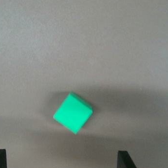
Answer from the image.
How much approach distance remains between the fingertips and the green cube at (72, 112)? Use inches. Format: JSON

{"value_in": 2.6}

